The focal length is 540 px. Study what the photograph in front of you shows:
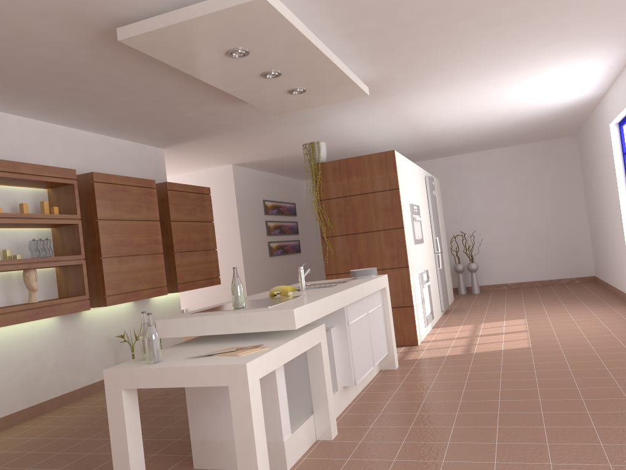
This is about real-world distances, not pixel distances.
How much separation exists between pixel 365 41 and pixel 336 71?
0.96 ft

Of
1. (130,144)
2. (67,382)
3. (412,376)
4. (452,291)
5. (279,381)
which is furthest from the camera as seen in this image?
(452,291)

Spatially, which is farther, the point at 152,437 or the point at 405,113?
the point at 405,113

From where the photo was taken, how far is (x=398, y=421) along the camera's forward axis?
3239mm

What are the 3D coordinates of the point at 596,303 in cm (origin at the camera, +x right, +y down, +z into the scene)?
(358, 86, 684)

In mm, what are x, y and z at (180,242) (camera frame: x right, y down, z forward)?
(-1457, 84, 5940)

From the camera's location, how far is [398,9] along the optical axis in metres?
3.37

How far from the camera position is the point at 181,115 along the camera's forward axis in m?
5.17

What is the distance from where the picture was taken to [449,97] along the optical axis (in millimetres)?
5672

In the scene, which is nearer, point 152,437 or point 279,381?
point 279,381

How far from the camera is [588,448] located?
100 inches

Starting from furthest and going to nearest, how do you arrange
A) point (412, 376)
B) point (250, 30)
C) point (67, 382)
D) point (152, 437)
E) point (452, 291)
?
point (452, 291)
point (67, 382)
point (412, 376)
point (152, 437)
point (250, 30)

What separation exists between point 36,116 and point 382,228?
3365mm

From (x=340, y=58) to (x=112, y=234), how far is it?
2.58m

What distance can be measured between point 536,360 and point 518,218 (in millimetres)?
5678

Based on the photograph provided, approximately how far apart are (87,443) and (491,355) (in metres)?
3.24

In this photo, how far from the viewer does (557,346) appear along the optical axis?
15.4 feet

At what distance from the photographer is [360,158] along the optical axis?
5.65 metres

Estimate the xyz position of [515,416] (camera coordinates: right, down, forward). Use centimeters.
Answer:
(116, 103, 310)

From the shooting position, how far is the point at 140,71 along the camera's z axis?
12.8 feet

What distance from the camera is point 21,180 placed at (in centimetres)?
418

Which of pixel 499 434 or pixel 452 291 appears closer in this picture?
pixel 499 434

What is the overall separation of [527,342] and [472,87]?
2.51 meters
